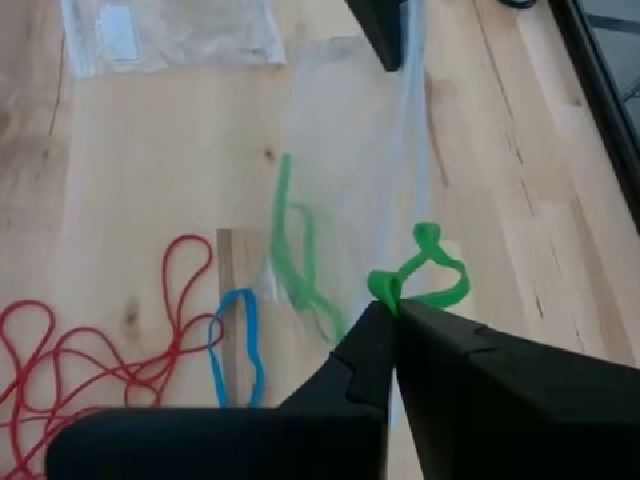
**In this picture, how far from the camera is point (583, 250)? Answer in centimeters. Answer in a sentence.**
In this image, the depth of point (583, 250) is roughly 34.5 cm.

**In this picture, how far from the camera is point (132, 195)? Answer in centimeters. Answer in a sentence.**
In this image, the depth of point (132, 195) is roughly 28.7 cm.

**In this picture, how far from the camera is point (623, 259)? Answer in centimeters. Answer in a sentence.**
In this image, the depth of point (623, 259) is roughly 35.0 cm.

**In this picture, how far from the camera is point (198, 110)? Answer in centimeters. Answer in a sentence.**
In this image, the depth of point (198, 110) is roughly 31.9 cm.

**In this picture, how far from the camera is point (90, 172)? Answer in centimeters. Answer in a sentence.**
In this image, the depth of point (90, 172) is roughly 28.7 cm.

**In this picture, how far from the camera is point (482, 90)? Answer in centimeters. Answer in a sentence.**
In this image, the depth of point (482, 90) is roughly 38.8 cm.

